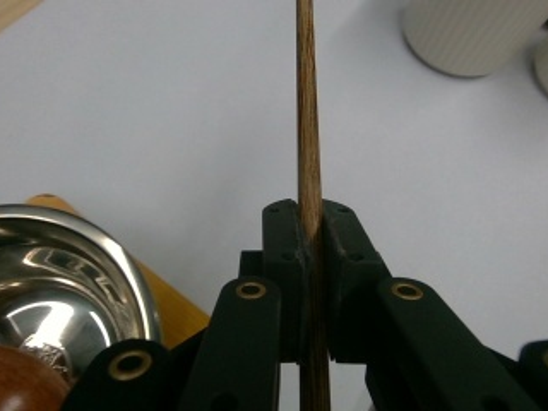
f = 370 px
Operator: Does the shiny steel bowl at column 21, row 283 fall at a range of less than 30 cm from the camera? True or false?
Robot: true
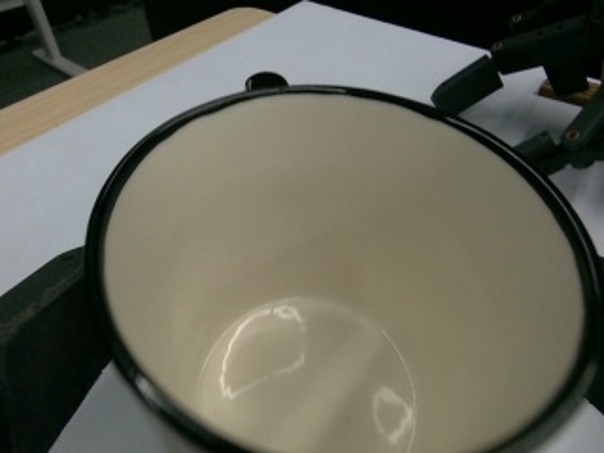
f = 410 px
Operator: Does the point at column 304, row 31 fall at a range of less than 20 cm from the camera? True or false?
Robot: false
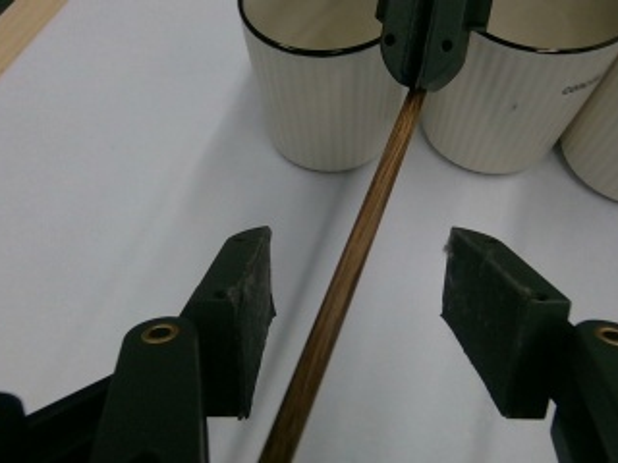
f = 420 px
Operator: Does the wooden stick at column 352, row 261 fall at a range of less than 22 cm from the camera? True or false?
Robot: true
